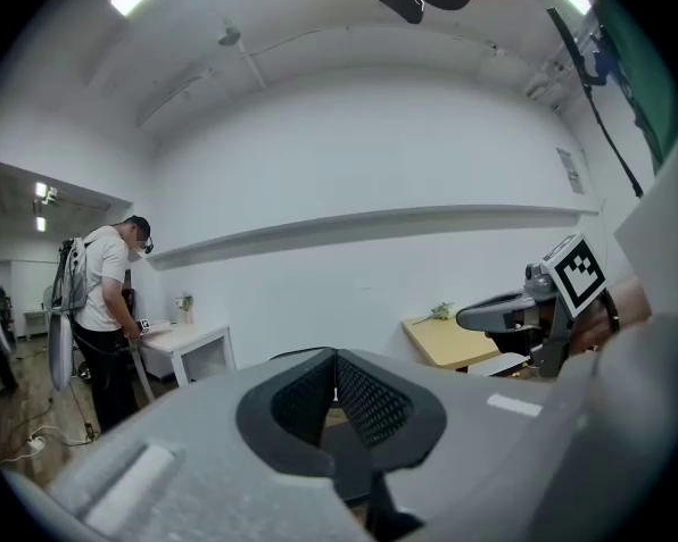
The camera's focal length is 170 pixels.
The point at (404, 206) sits 1.07 metres from the camera.
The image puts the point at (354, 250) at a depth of 1.23 metres.
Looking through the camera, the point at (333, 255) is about 1.25 metres away.
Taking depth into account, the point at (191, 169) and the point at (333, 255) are 1.71 metres apart.
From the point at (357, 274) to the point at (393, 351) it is 0.64 metres.
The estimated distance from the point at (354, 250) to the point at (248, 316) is 1.02 metres.
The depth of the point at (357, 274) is 1.22 metres.
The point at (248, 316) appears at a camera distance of 1.31 metres.
